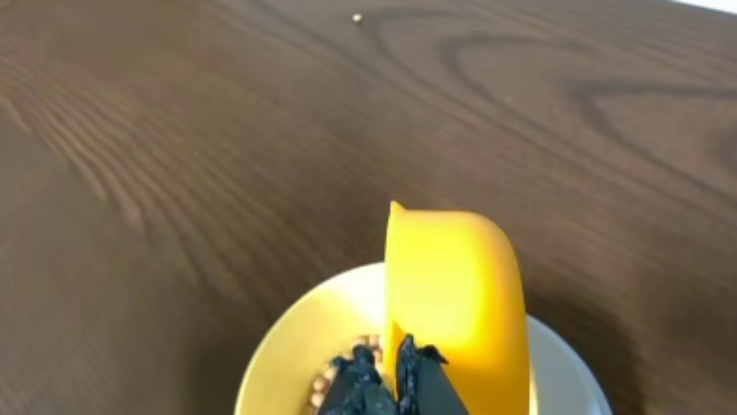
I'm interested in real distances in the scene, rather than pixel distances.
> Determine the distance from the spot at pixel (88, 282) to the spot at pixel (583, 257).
About 33.0 cm.
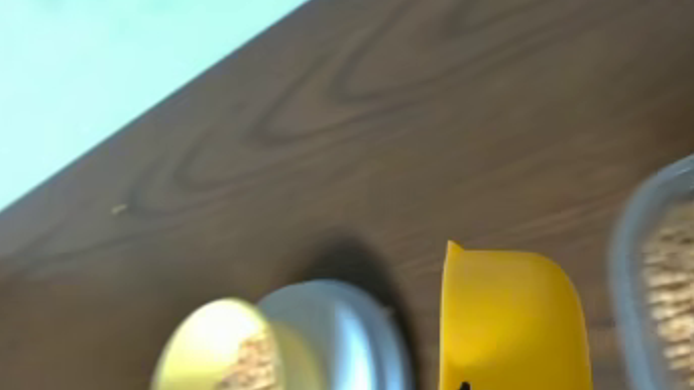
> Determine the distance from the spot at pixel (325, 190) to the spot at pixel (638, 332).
About 28.6 cm.
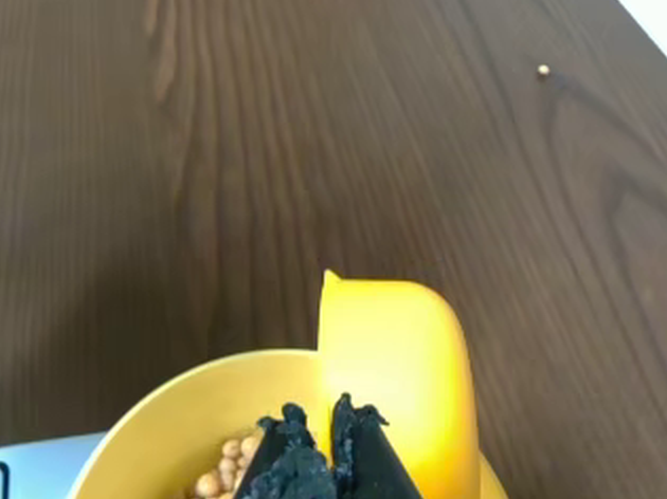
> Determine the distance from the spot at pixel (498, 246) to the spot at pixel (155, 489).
About 21.8 cm.
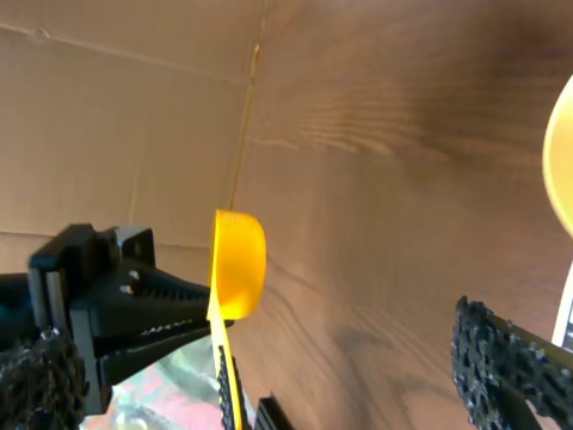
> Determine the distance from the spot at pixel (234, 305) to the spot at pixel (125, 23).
About 71.5 cm.
